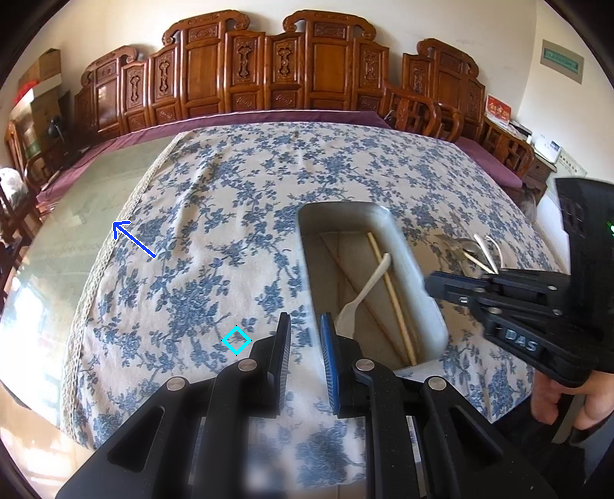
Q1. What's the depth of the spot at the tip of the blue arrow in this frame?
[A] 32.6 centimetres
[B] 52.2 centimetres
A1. [A]

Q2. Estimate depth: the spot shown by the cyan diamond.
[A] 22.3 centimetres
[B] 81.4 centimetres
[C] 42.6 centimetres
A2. [A]

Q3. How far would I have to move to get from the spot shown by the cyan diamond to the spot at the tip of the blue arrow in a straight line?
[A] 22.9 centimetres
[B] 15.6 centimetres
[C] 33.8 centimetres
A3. [C]

